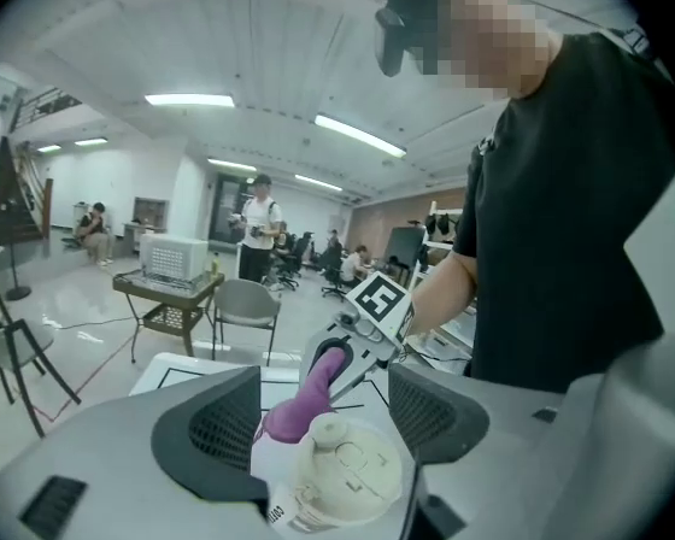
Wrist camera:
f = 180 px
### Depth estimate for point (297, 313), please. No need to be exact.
2.8 m

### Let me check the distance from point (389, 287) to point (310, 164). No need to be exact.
5.1 m

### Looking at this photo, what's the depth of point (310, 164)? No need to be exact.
4.5 m

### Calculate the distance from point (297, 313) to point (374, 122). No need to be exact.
3.2 m

